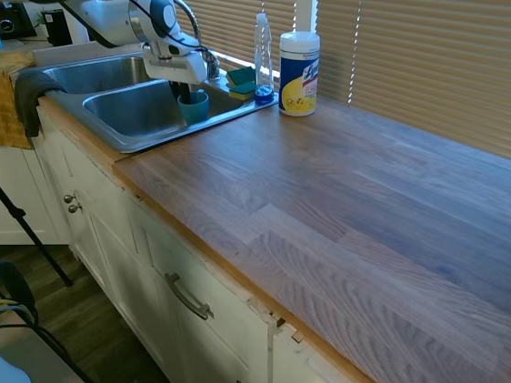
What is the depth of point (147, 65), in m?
0.984
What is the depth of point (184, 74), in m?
0.920
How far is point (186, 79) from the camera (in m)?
0.925
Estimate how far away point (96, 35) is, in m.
0.775
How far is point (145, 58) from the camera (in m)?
0.973
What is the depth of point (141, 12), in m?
0.754
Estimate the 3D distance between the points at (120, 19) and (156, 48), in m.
0.132
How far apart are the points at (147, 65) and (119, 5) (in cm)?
22.9
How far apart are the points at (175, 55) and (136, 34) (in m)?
0.116
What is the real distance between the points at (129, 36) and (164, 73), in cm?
18.3
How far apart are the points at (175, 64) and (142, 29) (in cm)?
15.9
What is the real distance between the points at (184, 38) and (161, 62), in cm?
10.1
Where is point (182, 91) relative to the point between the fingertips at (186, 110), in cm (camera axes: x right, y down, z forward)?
0.0, -4.3, -5.5
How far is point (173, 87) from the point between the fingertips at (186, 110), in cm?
7.5
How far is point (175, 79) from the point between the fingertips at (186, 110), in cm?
10.4
